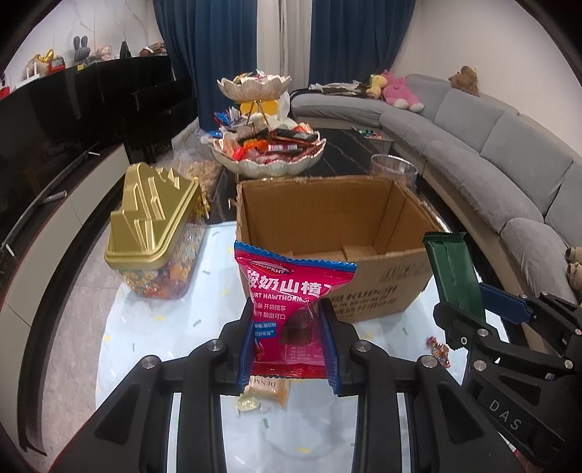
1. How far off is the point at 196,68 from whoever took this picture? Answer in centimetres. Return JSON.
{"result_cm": 166.8}
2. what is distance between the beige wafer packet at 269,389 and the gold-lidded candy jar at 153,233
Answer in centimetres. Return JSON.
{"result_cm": 24.6}
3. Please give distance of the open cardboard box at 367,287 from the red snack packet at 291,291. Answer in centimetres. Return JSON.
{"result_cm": 15.5}
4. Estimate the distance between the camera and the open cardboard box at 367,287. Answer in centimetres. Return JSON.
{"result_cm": 22.6}
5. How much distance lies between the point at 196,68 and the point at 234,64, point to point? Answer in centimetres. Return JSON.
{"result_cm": 42.0}
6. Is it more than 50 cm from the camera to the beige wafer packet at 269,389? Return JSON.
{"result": false}
